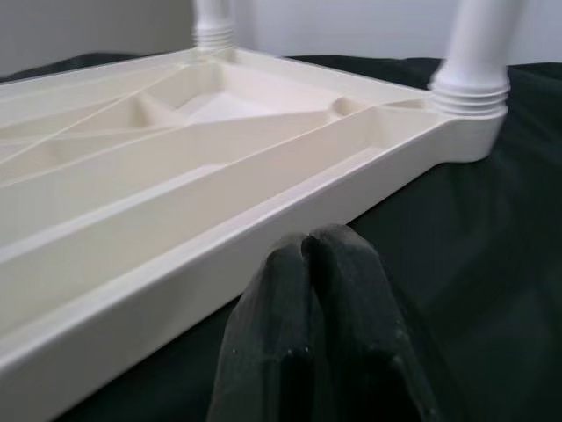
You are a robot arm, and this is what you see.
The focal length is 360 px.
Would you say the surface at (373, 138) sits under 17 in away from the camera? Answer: Yes.
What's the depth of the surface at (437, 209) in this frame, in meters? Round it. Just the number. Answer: 0.19
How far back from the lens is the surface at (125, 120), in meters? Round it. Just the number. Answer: 0.27
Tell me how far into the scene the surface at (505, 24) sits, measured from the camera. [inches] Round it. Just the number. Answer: 7
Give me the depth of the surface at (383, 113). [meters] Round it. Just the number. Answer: 0.23
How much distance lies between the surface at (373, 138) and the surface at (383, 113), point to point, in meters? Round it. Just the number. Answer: 0.02
